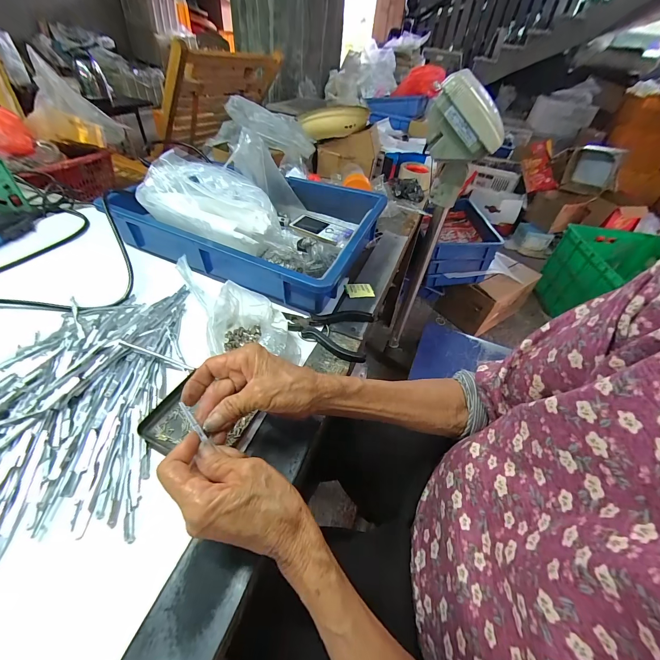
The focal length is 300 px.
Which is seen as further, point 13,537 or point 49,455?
point 49,455

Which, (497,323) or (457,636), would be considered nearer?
(457,636)

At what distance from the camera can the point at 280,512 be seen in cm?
20.0

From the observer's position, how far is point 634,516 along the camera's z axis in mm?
157

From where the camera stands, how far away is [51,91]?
2.665ft

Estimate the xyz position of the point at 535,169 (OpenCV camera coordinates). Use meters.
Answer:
(1.485, -1.163, 2.185)

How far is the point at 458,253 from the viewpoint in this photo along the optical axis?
3.949ft

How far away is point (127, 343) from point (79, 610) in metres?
0.25

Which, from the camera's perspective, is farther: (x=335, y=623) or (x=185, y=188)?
(x=185, y=188)

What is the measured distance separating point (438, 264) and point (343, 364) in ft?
3.27

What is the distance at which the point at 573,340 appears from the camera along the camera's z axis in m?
0.24

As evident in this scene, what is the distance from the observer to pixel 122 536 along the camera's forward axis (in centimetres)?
24.6

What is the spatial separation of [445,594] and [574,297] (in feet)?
5.71

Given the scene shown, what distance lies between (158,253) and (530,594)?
624 millimetres

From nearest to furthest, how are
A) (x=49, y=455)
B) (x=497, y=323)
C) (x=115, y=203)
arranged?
(x=49, y=455)
(x=115, y=203)
(x=497, y=323)

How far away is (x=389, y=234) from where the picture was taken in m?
0.67

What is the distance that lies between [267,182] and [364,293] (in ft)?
1.02

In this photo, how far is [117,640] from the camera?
200mm

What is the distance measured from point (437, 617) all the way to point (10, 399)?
17.49 inches

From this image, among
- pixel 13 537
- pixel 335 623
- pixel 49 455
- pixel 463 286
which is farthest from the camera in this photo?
pixel 463 286

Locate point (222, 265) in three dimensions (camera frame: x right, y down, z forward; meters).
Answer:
(-0.169, -0.101, 0.475)

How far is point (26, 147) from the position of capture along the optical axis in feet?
2.49

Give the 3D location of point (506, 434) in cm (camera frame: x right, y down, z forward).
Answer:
(14.5, 8.6, 24.8)
